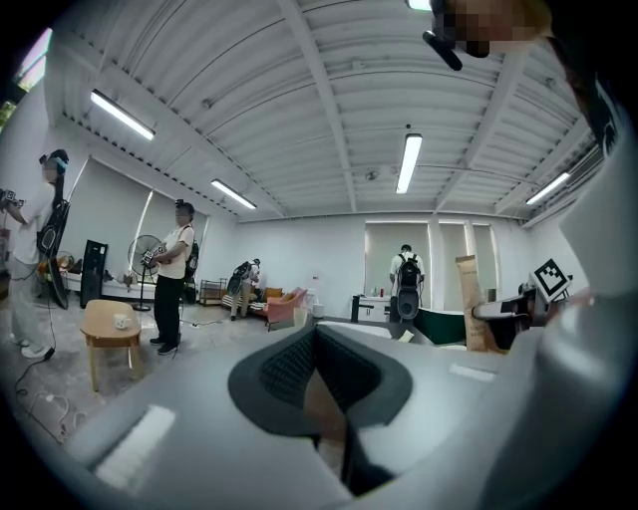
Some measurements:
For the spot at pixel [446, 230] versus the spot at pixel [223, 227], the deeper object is the spot at pixel [223, 227].
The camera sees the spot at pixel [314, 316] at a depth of 1.0 m.
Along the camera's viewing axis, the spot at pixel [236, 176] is 2.4 m out.
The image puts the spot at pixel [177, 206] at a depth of 1.4 m.
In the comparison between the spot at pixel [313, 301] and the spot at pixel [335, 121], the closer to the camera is the spot at pixel [335, 121].
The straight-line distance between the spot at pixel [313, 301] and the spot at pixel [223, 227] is 3.6 m.
